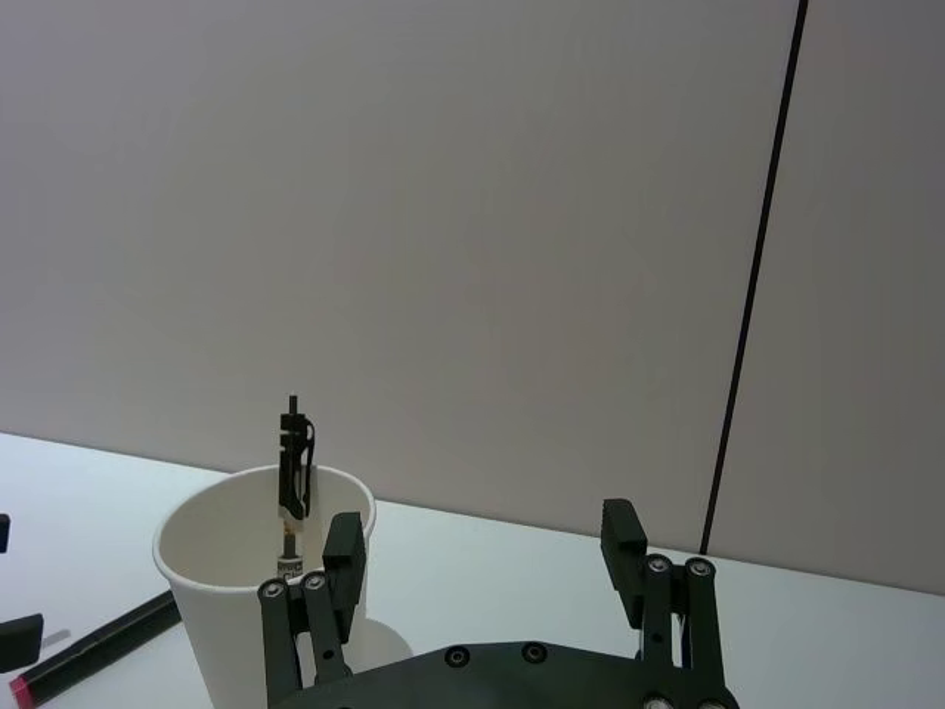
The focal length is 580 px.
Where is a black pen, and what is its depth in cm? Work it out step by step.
Location: (142, 624)
Opposite edges: (85, 635), (104, 667)
Span in the image = √((104 − 85)² + (667 − 635)²) = 37 px
Physical span ≈ 2.0 cm
Depth = focal length × physical span ÷ span in the image = 580 × 2.0 ÷ 37 = 31.4 cm
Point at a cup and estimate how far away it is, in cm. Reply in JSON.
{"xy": [217, 545], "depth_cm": 27.0}
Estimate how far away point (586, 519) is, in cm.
40.6
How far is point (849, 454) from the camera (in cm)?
34.1
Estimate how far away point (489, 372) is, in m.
0.390
